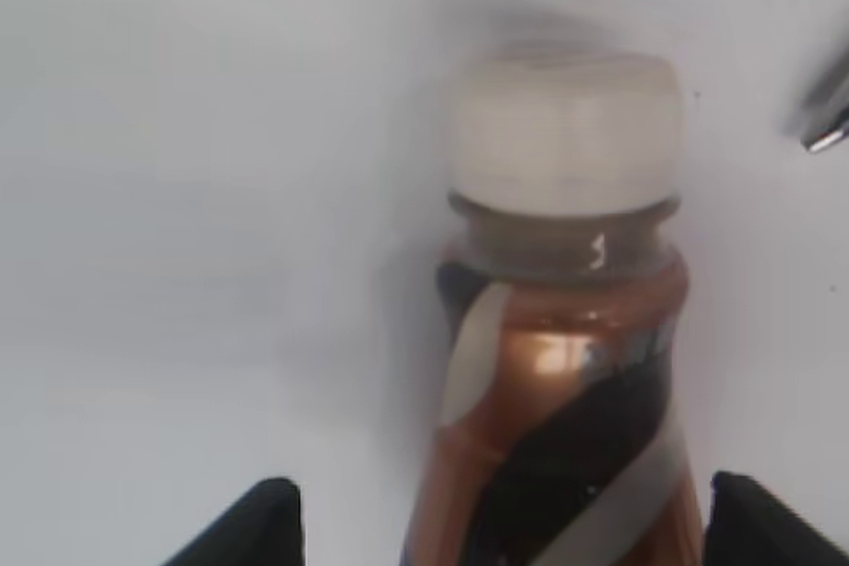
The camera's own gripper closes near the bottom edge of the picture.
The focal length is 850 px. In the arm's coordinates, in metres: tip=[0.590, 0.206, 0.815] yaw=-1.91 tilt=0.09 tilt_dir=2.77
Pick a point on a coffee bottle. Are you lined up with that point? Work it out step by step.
Coffee bottle: pixel (551, 499)
Going straight down, the gripper lands at: (507, 518)
Gap right in the image: about 0.006 m
Gap up in the image: about 0.004 m
Image right, in the arm's axes = (cos(yaw), sin(yaw)) = (cos(-1.91), sin(-1.91)) = (-0.333, -0.943)
Image up, in the arm's axes = (-sin(yaw), cos(yaw)) = (0.943, -0.333)
Move = gap right * image right + gap up * image up = 0.006 * (-0.333, -0.943) + 0.004 * (0.943, -0.333) = (0.002, -0.007) m
Goal = tip + move = (0.590, 0.206) + (0.002, -0.007) = (0.592, 0.199) m
Distance to move = sqrt(0.002^2 + (-0.007)^2) = 0.007 m
Lined up (within 0.02 m)? 0.007 < 0.02, so yes
